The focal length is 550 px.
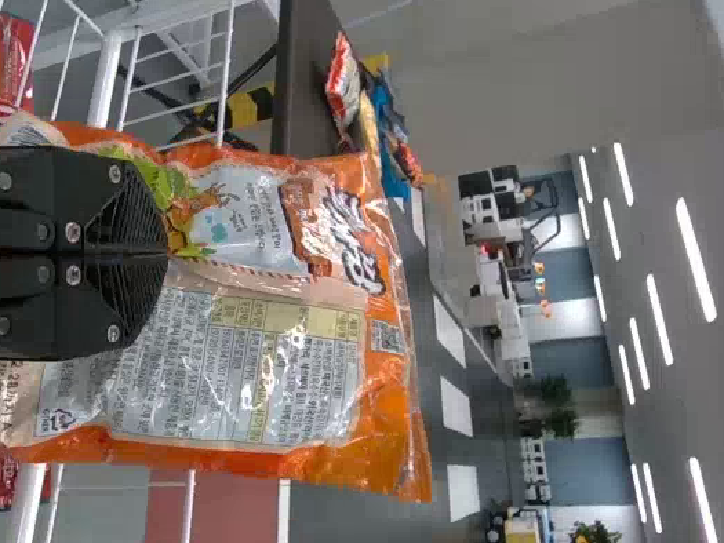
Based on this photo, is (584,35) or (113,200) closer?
(113,200)

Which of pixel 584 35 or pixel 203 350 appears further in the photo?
pixel 584 35

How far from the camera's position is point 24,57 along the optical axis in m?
0.311

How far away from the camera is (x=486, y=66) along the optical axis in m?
1.876

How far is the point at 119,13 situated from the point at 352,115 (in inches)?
40.51

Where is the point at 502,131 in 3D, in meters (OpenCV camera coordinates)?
(0.558, -0.558, 2.149)

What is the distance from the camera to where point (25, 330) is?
4.43 inches

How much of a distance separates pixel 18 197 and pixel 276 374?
0.085m

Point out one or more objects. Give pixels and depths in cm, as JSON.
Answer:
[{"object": "orange bag", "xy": [248, 364], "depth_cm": 16.2}]

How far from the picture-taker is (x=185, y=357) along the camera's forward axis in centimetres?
15.7

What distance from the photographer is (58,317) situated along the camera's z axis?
4.71 inches

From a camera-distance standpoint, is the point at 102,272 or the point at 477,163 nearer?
the point at 102,272

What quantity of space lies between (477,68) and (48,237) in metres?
1.963

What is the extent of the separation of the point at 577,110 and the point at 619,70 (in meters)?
0.212

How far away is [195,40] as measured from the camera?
2.035 m

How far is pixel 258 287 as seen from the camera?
167 mm

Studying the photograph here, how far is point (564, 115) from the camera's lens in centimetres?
206.0

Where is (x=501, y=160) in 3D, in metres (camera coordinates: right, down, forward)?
(0.592, -0.475, 2.310)
